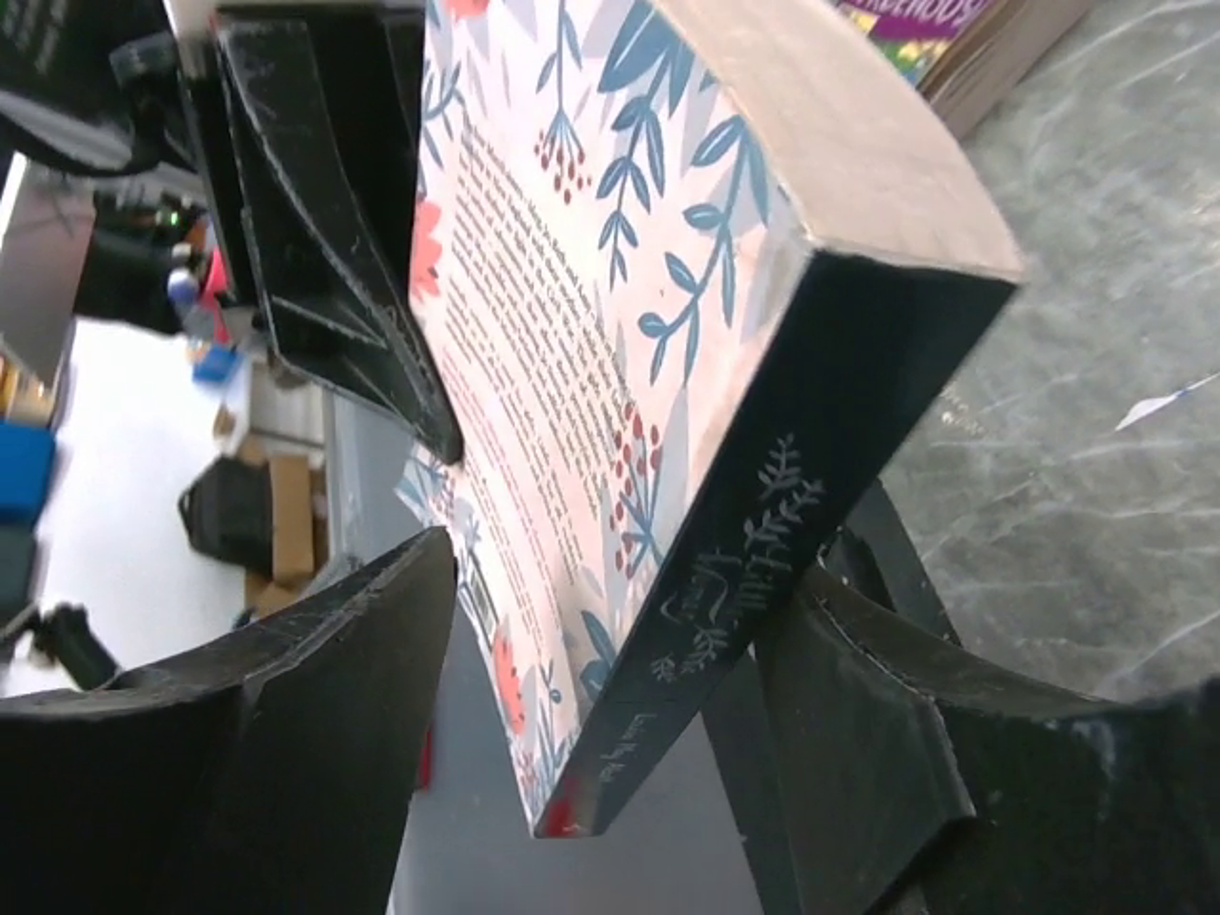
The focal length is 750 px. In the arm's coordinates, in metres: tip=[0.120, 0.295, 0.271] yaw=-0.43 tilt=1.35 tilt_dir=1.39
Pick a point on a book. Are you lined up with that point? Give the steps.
Book: at (700, 284)
Going straight down, the gripper lands at: (598, 546)
Error right in the picture ≈ 0.063 m
Error up in the picture ≈ 0.012 m
Picture right, in the arm's axes = (cos(yaw), sin(yaw)) = (cos(-0.43), sin(-0.43)) = (0.909, -0.417)
Picture up, in the arm's axes = (-sin(yaw), cos(yaw)) = (0.417, 0.909)
Move = error right · picture right + error up · picture up = 0.063 · (0.909, -0.417) + 0.012 · (0.417, 0.909) = (0.062, -0.015) m
New position = tip + move = (0.120, 0.295) + (0.062, -0.015) = (0.182, 0.280) m
Distance to move = √(0.062² + (-0.015)²) = 0.064 m
Lined up (within 0.02 m)? 0.064 ≥ 0.02, so no
